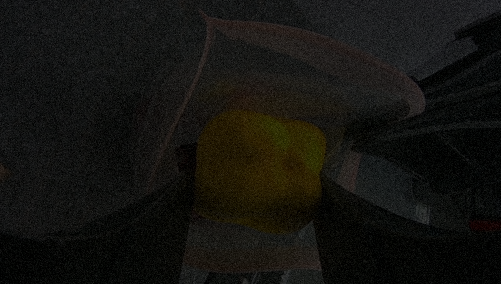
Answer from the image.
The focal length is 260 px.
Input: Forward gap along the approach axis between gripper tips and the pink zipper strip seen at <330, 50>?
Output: In the gripper's forward direction, the gap from the tips to the pink zipper strip seen at <330, 50> measures 0.7 in.
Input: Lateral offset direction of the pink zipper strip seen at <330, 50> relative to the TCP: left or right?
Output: Relative to the end effector, the pink zipper strip seen at <330, 50> falls on the right.
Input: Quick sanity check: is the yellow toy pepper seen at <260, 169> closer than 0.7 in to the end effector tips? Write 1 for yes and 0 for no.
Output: 0
